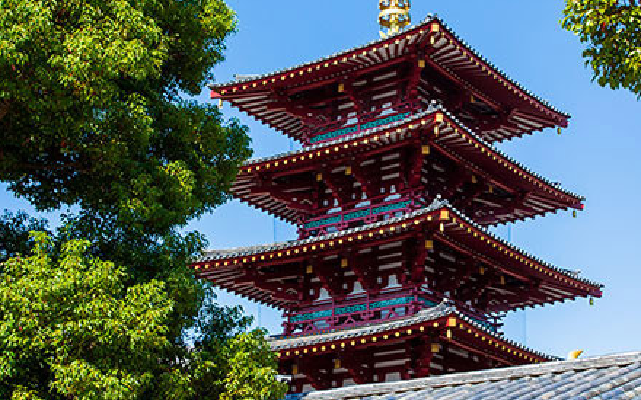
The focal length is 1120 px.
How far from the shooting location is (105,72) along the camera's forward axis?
464 inches

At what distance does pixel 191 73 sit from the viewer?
1403 centimetres

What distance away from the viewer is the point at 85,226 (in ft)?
41.0

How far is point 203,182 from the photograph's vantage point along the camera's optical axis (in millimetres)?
13726

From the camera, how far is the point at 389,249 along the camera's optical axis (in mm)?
26571

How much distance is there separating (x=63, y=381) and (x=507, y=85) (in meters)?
19.7

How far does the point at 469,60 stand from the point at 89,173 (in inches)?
628

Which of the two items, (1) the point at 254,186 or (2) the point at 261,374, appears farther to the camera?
(1) the point at 254,186

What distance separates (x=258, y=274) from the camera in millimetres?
28603

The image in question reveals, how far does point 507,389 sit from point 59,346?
6538 millimetres

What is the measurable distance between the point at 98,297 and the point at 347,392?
7.96m

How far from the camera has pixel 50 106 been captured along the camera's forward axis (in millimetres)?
11906

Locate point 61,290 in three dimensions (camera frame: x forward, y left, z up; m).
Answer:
(10.96, 2.50, -0.88)

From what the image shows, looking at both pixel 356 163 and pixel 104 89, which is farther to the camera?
pixel 356 163

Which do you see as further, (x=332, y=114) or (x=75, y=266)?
(x=332, y=114)

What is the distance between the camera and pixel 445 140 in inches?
1036

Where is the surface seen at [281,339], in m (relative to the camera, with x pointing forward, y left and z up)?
(26.92, 0.92, -3.37)

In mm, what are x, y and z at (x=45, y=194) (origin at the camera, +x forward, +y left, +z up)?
(13118, 3166, 64)

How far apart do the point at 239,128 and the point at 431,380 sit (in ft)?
17.2

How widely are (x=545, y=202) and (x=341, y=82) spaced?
6.56m

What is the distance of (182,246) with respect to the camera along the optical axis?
12.8 m
